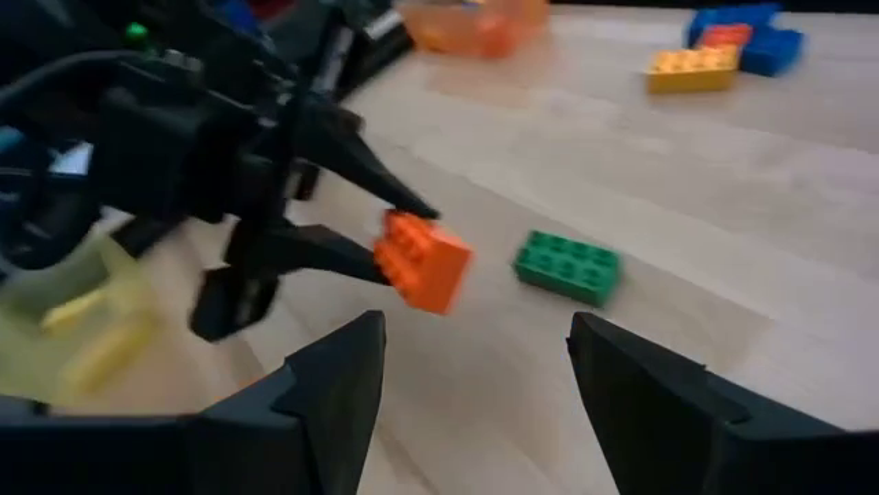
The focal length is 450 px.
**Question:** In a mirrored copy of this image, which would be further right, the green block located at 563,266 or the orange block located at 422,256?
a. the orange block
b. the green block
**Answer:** a.

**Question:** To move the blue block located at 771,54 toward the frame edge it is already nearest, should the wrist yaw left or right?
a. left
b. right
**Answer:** a.

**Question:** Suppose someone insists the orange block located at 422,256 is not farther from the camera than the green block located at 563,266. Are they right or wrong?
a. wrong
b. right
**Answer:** b.

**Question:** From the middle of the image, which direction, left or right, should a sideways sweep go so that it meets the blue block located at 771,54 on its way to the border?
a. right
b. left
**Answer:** a.

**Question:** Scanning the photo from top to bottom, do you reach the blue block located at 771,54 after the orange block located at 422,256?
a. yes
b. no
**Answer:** b.

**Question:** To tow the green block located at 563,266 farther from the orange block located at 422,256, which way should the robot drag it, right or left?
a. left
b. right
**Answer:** b.

